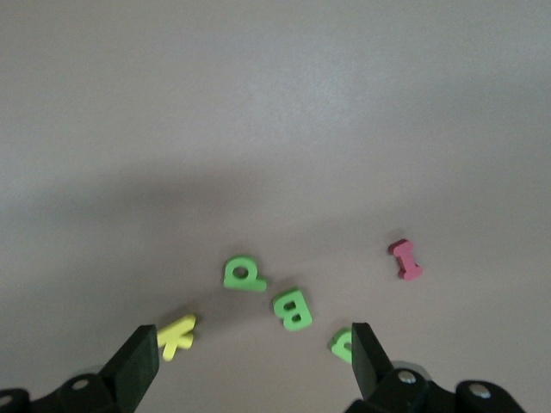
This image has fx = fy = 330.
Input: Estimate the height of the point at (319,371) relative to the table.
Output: Roughly 0.0 in.
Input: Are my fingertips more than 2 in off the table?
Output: Yes.
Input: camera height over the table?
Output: Roughly 9.4 in.
